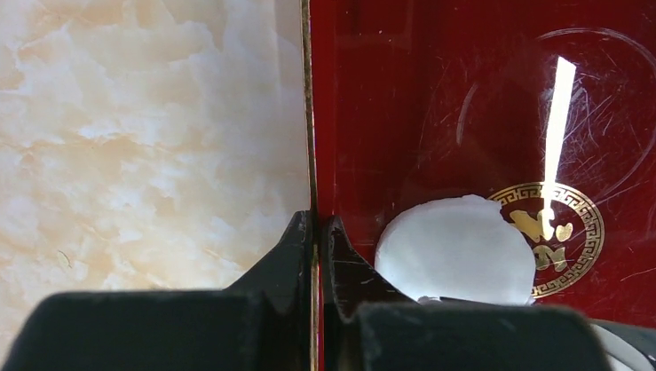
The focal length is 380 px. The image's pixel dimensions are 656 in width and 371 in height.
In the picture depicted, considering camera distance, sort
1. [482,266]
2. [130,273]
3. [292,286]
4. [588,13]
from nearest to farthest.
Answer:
[292,286] < [588,13] < [482,266] < [130,273]

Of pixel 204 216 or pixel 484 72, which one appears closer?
pixel 484 72

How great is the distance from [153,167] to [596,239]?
17.9cm

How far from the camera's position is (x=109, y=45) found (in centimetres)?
13.6

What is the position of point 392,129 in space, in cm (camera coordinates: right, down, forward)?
(2.3, -2.0, 13.7)

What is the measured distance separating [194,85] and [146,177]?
0.047 metres

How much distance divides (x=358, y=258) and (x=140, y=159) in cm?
10.6

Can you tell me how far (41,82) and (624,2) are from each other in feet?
0.673

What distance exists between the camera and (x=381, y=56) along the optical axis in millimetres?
128

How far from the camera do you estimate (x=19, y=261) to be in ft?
0.602

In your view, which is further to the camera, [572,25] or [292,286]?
[572,25]

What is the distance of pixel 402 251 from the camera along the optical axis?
0.148 metres

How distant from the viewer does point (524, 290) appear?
147 mm

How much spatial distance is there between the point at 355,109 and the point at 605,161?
0.302ft

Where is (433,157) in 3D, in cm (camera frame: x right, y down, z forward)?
(3.8, -1.0, 14.1)

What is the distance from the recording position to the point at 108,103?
0.145 metres

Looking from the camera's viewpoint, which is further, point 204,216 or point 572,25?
point 204,216

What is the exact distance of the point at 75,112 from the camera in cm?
14.8

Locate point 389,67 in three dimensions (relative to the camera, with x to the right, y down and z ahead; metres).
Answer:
(0.021, -0.040, 0.129)

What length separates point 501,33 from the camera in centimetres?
12.3

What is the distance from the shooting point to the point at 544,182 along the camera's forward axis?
0.469 ft

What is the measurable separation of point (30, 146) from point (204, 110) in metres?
0.080

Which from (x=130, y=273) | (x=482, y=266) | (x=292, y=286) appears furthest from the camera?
(x=130, y=273)
